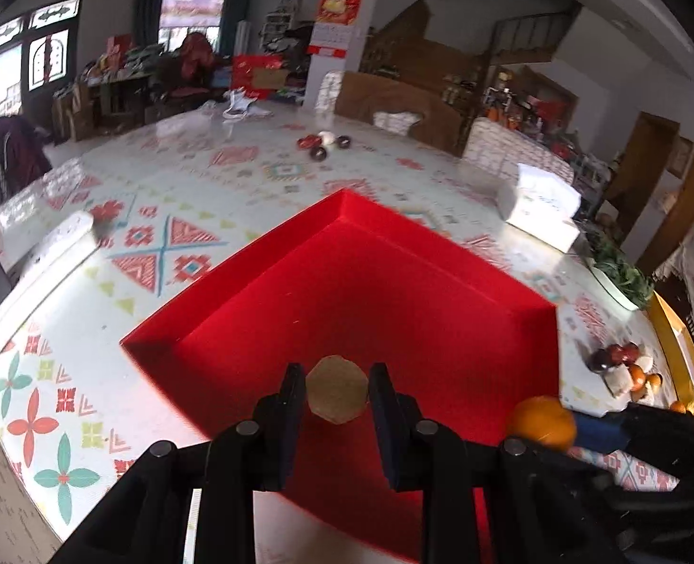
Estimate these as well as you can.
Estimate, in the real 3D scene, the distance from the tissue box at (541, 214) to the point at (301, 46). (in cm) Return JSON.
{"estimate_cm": 270.4}
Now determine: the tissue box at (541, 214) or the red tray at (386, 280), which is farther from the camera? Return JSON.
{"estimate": "tissue box"}
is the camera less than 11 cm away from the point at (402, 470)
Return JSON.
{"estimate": true}
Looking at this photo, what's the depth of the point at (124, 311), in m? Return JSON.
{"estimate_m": 0.161}
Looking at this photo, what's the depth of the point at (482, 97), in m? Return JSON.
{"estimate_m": 2.169}
